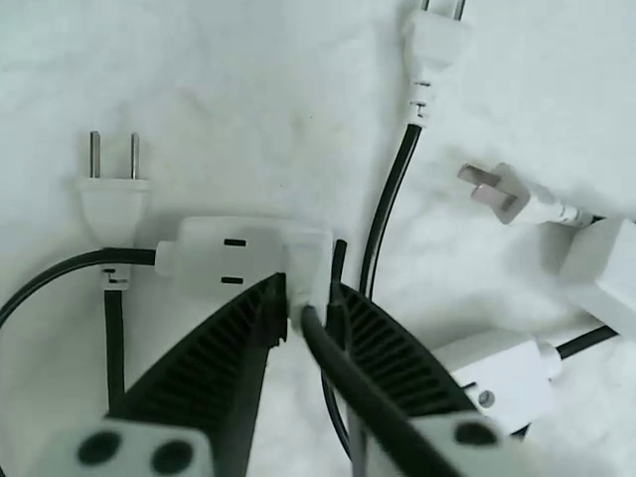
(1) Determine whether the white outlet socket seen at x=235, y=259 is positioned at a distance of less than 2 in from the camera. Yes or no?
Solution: no
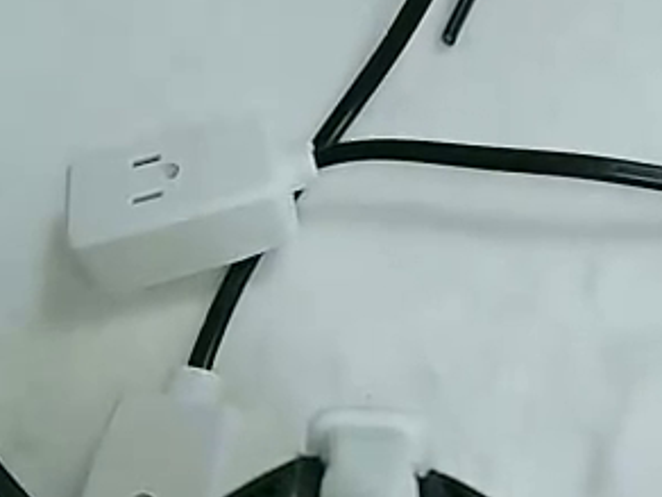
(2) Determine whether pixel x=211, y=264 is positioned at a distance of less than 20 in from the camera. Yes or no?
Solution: yes
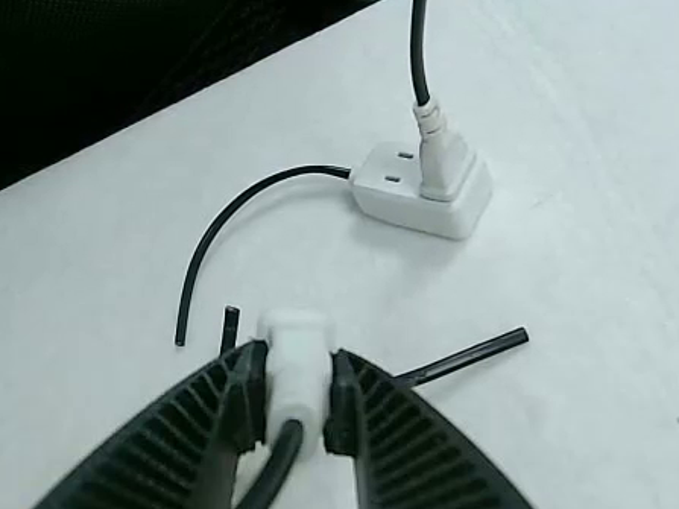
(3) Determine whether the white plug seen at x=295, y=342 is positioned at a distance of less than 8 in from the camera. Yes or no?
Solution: yes
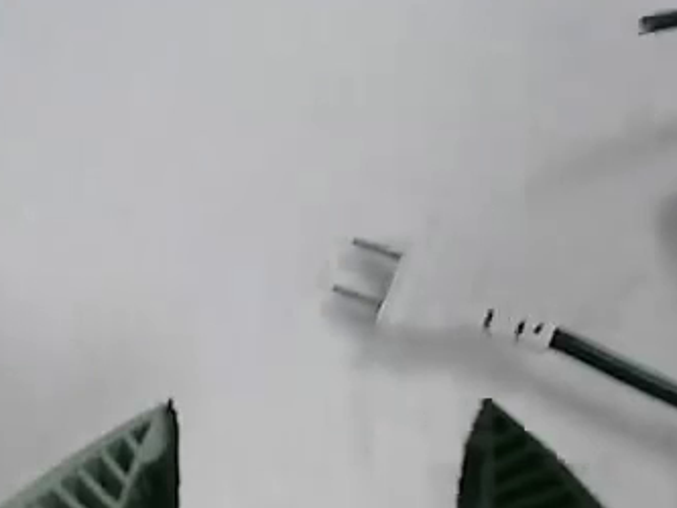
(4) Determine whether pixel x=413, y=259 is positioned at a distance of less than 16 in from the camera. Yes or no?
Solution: yes
